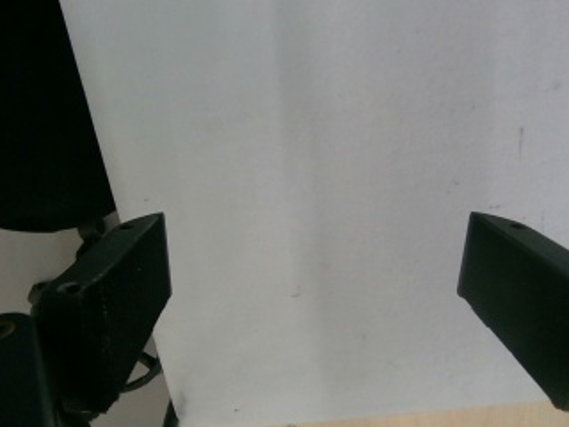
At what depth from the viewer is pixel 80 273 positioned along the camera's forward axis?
0.070m

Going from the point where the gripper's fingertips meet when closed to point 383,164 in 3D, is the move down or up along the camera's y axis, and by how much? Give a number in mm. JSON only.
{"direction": "up", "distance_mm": 34}

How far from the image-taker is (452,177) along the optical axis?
22.4 cm

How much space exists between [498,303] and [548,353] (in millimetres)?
16

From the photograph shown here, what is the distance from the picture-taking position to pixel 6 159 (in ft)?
1.039

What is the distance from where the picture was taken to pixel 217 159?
22.4 cm

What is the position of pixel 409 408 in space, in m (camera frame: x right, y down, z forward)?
(0.087, 0.135, 0.268)

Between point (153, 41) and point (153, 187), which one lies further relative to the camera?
point (153, 187)

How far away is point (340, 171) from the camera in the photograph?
0.224 metres

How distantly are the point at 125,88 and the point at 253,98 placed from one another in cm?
7.2

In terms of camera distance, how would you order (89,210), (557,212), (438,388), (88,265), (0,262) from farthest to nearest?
(0,262), (89,210), (438,388), (557,212), (88,265)

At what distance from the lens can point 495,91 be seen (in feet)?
0.689

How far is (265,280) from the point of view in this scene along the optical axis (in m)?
0.244

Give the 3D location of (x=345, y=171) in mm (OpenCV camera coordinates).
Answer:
(35, -24, 224)

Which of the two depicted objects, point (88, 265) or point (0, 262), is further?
point (0, 262)

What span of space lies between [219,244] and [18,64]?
0.224 meters

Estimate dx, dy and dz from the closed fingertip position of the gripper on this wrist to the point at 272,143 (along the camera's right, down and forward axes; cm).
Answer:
(-1.4, -4.6, 10.8)

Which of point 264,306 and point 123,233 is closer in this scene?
point 123,233

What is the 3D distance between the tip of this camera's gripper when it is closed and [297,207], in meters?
0.118

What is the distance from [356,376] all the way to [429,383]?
50 mm

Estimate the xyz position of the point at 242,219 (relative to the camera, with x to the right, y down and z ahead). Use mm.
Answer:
(-25, 4, 233)

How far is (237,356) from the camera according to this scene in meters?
0.260

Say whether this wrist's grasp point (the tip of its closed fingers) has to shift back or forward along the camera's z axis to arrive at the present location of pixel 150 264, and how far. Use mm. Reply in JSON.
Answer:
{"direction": "back", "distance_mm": 21}

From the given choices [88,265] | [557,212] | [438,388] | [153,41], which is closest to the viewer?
[88,265]

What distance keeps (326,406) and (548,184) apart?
0.658ft

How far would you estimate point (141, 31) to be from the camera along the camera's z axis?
0.675 feet
